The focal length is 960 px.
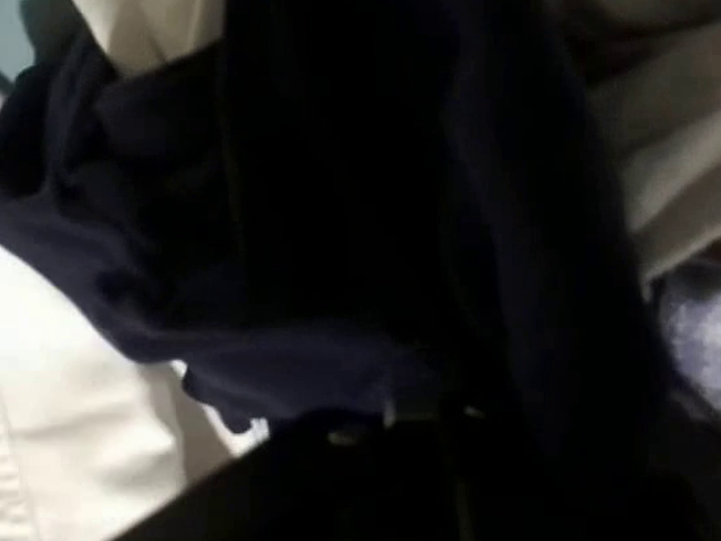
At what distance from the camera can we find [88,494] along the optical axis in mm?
377

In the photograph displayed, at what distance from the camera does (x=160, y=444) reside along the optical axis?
0.360 m

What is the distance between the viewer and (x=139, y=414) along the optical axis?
0.357 meters

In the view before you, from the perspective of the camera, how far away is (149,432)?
36.0cm

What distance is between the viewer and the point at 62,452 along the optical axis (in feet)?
1.228

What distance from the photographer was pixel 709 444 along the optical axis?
12.1 centimetres

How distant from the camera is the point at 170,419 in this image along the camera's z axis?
0.360 m

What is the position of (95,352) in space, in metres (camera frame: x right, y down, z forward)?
(-0.096, 0.030, 0.344)

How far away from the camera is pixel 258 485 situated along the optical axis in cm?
11.0

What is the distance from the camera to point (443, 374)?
143 millimetres

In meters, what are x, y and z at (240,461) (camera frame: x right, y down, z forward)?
(-0.015, 0.023, 0.116)
